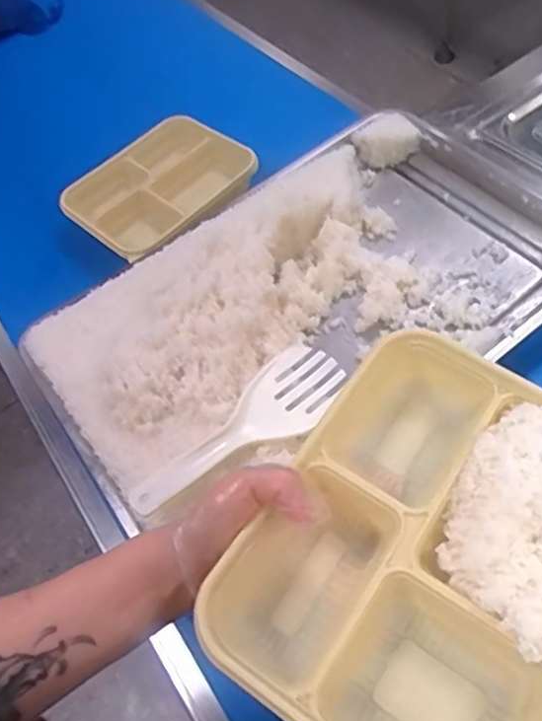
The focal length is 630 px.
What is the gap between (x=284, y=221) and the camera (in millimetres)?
721

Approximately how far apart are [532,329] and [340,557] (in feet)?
1.17

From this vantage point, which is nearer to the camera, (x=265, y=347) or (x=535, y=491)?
(x=535, y=491)

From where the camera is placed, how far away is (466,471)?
1.150 feet

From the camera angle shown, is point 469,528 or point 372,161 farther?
point 372,161

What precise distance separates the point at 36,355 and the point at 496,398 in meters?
0.54

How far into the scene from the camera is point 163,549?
35.3 cm

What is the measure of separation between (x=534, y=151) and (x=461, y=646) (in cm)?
72.3

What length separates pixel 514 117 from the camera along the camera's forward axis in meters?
0.88

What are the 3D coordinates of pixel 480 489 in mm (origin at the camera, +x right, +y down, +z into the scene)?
(117, 72, 344)

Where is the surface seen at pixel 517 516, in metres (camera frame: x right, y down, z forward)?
(0.131, 0.083, 0.327)

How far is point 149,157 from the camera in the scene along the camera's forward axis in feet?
3.02

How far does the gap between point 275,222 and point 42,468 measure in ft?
3.96

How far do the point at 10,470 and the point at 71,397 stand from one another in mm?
1154

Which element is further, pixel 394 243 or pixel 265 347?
pixel 394 243

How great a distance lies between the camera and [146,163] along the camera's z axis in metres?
0.92

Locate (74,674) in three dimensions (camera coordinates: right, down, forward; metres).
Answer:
(-0.107, 0.171, 0.348)

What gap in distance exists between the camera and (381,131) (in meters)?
0.80

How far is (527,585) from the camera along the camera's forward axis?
31.9 cm

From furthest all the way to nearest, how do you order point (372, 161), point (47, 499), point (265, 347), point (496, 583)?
point (47, 499), point (372, 161), point (265, 347), point (496, 583)

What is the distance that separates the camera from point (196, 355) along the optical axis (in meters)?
0.62

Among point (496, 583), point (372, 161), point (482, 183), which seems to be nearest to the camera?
point (496, 583)

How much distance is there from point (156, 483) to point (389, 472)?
0.24 meters
